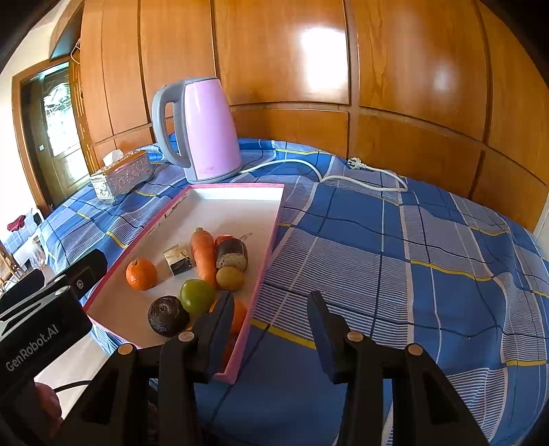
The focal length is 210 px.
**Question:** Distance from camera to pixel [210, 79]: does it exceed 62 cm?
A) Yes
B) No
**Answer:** B)

